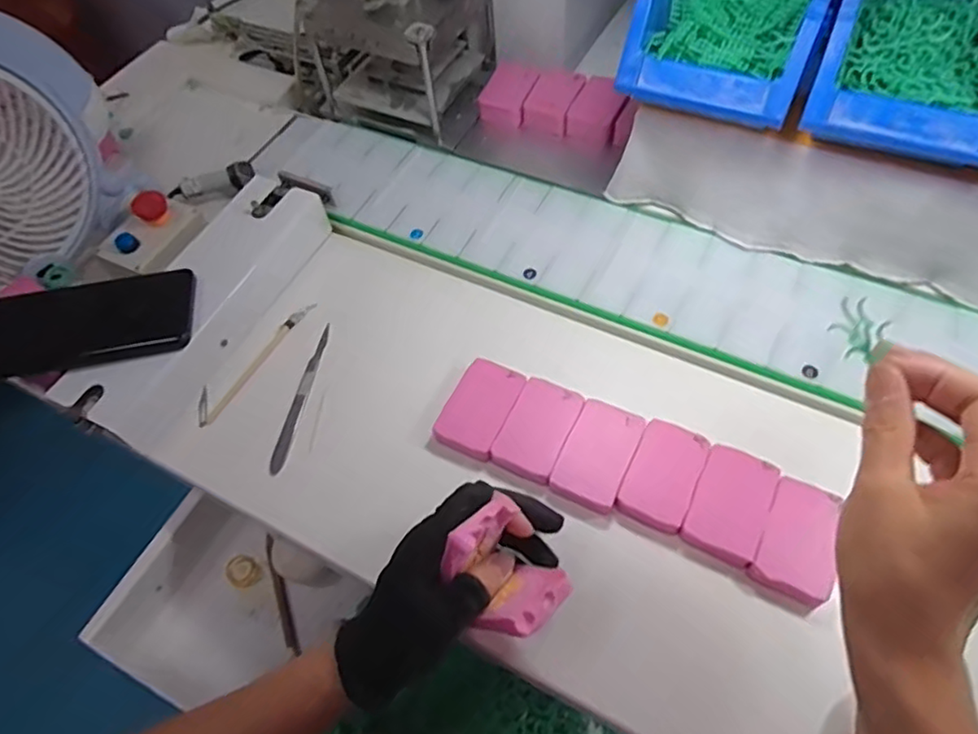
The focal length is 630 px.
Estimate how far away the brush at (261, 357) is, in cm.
51.4
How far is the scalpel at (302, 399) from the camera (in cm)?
49.6
